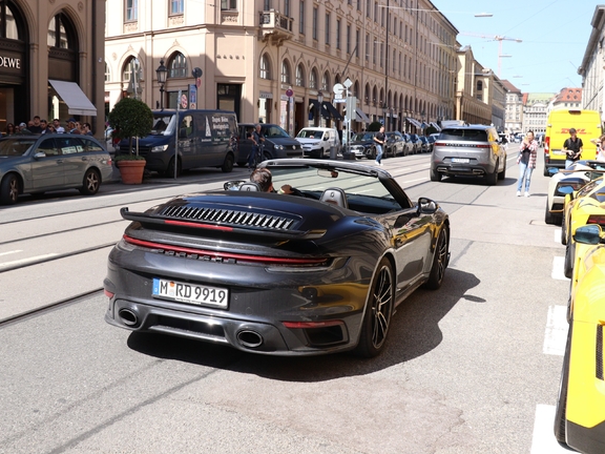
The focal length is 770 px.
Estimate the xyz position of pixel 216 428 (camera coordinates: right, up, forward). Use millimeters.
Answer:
(-427, -1003, 3822)

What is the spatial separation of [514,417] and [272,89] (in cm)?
4313

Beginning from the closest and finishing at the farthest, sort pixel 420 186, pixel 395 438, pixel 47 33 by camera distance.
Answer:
pixel 395 438 < pixel 420 186 < pixel 47 33

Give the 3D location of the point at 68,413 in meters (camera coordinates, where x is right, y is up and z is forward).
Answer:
(-1.21, -0.97, 3.96)

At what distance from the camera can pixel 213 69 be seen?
141 feet

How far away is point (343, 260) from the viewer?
4.68 metres

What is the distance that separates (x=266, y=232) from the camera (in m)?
4.42

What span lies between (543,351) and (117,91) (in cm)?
4608

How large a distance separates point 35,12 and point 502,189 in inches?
700

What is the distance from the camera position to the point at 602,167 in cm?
1395

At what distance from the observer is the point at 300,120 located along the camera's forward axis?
52502 mm

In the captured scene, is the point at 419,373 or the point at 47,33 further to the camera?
the point at 47,33

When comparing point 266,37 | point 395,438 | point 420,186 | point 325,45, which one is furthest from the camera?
point 325,45

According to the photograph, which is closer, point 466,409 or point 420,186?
point 466,409

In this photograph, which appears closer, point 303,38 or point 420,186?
point 420,186

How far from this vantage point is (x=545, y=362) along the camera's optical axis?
17.1 feet

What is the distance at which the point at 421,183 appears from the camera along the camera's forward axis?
74.4ft

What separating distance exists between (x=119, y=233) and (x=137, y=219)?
648 cm

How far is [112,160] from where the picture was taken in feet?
75.3

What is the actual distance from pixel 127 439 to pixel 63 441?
0.97 feet

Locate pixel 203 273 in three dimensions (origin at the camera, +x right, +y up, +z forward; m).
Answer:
(-0.58, -0.27, 4.48)

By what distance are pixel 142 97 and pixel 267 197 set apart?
143ft

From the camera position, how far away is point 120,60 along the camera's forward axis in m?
47.8
